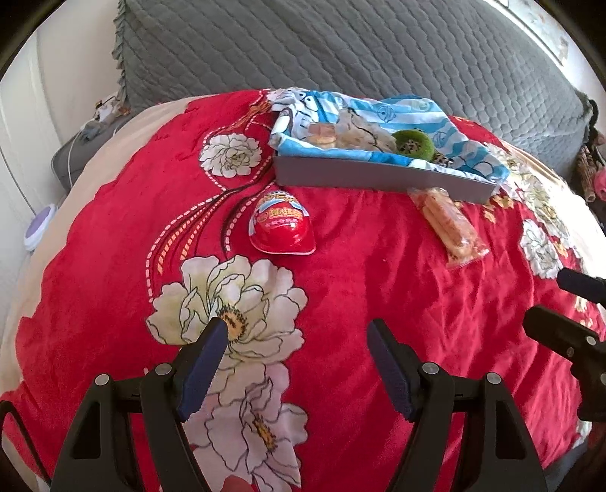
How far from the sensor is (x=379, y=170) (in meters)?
0.231

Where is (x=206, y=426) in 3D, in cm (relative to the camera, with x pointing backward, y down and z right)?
(-10.8, 10.3, -5.7)

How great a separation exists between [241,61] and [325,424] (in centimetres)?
71.8

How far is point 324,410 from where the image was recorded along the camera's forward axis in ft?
0.410

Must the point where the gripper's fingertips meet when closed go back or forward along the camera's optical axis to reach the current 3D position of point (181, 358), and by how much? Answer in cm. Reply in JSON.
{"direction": "back", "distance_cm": 5.4}

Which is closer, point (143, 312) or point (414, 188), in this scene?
point (143, 312)

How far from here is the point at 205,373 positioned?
0.080 m

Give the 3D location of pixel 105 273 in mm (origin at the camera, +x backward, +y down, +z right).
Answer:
(-158, 13, -177)

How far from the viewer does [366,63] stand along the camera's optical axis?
44.1cm

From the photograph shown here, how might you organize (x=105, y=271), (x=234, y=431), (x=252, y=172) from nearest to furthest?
(x=234, y=431), (x=105, y=271), (x=252, y=172)

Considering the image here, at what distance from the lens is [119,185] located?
9.02 inches

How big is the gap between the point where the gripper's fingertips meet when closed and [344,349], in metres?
0.046

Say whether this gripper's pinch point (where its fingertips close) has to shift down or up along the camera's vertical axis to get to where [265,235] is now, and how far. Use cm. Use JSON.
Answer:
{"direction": "up", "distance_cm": 5.3}

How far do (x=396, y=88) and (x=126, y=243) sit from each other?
0.708m

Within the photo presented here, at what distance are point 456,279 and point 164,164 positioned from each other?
0.353 metres

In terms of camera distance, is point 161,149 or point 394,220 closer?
point 394,220

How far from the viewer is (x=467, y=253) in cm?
18.7

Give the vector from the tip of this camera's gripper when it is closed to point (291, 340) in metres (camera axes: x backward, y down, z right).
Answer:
(-0.024, 0.021, -0.006)

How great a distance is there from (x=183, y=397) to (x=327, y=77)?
685mm

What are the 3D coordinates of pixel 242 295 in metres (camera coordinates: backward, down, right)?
(-0.183, 0.029, -0.046)

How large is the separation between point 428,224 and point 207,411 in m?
0.253

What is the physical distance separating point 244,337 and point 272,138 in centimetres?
19.4

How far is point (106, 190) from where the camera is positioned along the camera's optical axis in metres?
0.222

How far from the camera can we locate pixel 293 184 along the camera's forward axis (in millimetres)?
252

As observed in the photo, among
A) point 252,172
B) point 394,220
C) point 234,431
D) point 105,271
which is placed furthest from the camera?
point 252,172

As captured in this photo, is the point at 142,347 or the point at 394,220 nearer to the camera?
the point at 142,347

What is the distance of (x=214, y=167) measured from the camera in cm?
26.5
